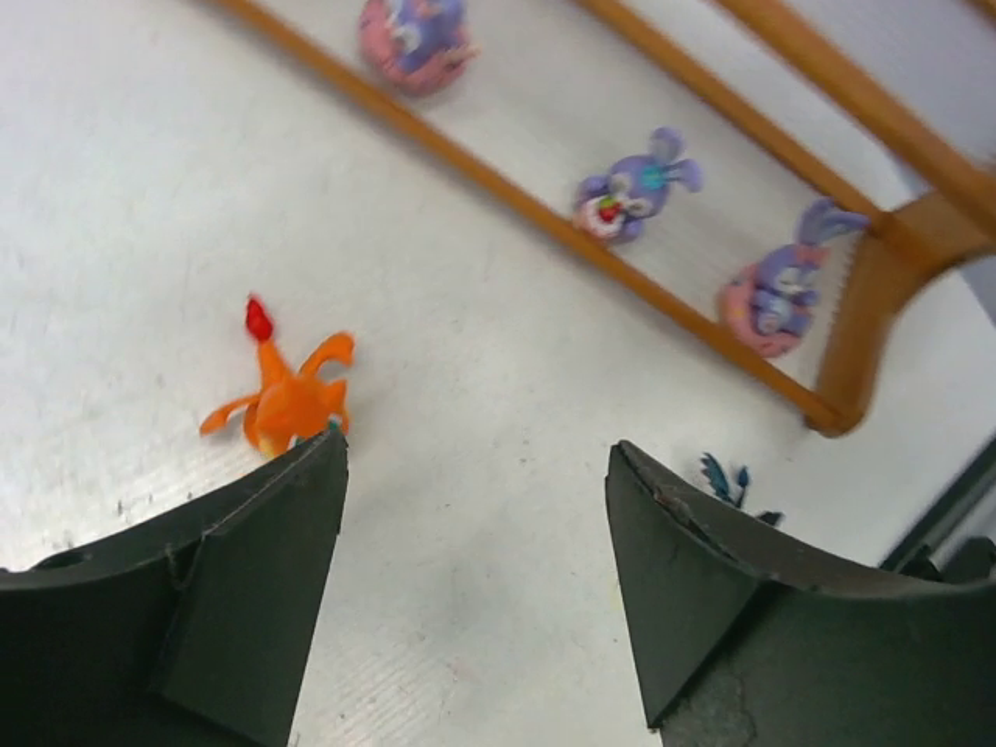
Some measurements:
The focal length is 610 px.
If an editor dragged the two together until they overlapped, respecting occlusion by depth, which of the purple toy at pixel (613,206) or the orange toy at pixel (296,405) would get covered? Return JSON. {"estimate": "the purple toy"}
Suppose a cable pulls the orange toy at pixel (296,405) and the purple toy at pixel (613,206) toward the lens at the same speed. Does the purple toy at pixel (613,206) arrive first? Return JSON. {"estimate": "no"}
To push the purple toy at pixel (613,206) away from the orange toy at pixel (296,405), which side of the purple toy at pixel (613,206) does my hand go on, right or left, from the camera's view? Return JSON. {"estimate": "left"}
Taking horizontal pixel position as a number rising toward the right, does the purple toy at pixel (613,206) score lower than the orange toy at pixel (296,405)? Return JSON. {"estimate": "no"}
